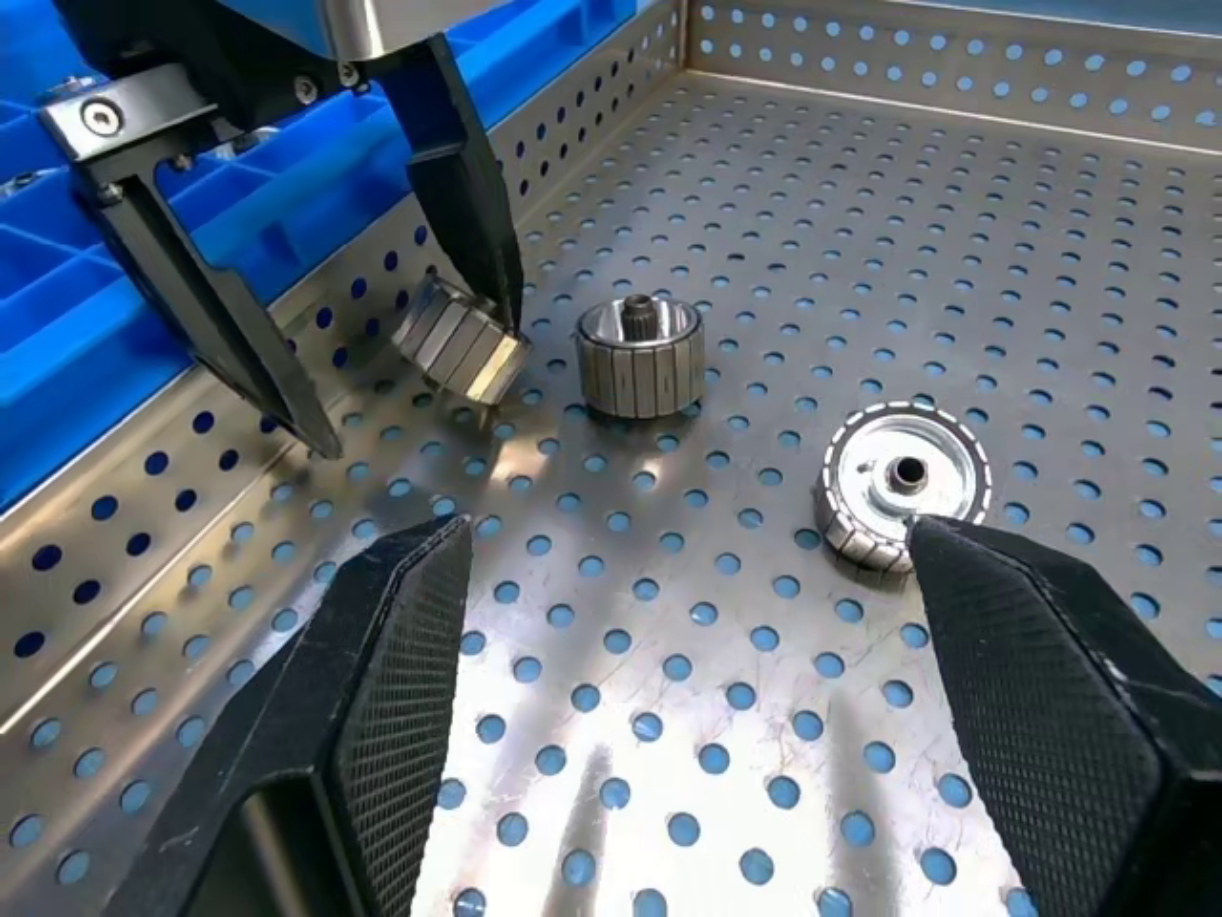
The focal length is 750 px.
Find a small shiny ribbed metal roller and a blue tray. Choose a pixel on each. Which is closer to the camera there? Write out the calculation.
Small shiny ribbed metal roller: at (638, 342), depth ≈ 20.3 cm
Blue tray: at (86, 348), depth ≈ 16.3 cm
Compare the depths: 16.3 < 20.3
Answer: blue tray
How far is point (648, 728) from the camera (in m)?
0.16
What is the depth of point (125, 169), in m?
0.14
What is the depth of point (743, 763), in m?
0.16
